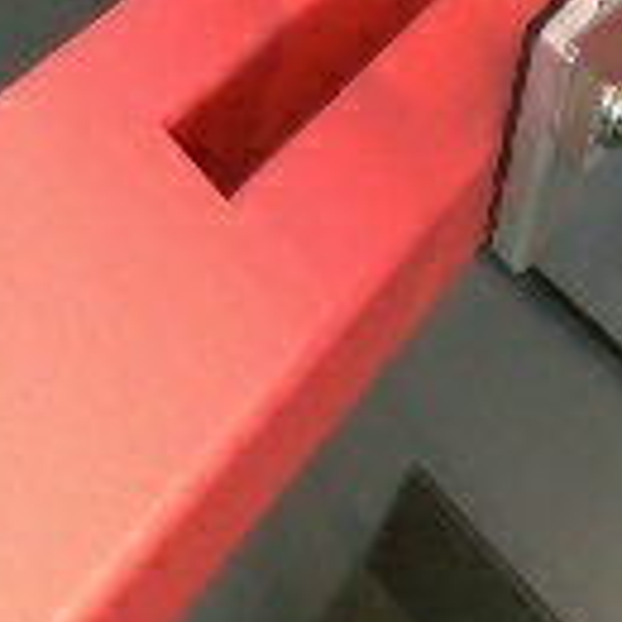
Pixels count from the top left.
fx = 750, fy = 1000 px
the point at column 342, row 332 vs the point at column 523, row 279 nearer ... the point at column 342, row 332
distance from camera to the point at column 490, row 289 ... 39.3 cm
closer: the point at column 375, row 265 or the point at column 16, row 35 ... the point at column 375, row 265
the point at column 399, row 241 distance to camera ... 11.0 cm
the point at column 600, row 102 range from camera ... 10.7 cm
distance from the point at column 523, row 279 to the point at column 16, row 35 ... 27.6 cm
